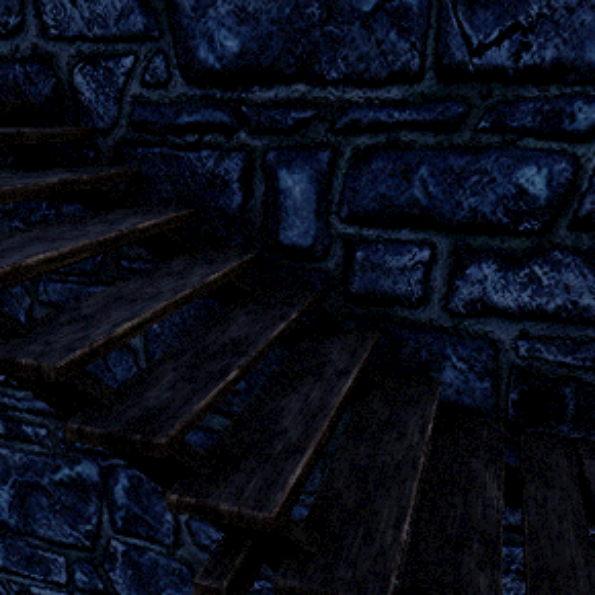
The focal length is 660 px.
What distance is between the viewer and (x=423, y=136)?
3341 millimetres

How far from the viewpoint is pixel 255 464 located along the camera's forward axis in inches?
81.3

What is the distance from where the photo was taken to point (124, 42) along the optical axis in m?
3.64

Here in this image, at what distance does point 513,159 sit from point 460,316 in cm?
79

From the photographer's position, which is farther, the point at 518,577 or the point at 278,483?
the point at 518,577

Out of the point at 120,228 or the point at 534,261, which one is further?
the point at 534,261

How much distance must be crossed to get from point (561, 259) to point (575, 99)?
70cm

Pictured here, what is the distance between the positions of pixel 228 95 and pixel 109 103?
0.70 m

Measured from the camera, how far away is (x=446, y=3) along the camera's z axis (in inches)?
126

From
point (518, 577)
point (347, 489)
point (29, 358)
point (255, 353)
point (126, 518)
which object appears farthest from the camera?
point (126, 518)

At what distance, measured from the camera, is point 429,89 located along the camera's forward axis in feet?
10.8

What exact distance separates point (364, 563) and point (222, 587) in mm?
450

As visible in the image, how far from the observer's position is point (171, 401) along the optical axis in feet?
6.88

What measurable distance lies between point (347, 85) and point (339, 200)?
0.53m

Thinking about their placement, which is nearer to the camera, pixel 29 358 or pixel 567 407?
pixel 29 358

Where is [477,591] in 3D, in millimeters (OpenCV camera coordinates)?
(600, 990, 2103)

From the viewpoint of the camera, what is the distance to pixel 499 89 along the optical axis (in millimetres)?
3207

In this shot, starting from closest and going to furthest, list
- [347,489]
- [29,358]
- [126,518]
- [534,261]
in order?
[29,358] < [347,489] < [534,261] < [126,518]

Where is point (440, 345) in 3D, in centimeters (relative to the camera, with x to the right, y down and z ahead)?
(75, 28, 355)

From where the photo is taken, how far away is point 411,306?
354 centimetres

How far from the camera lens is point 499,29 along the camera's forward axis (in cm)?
316

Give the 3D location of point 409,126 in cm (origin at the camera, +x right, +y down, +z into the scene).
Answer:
(52, -79, 335)

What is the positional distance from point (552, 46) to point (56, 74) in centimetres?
253
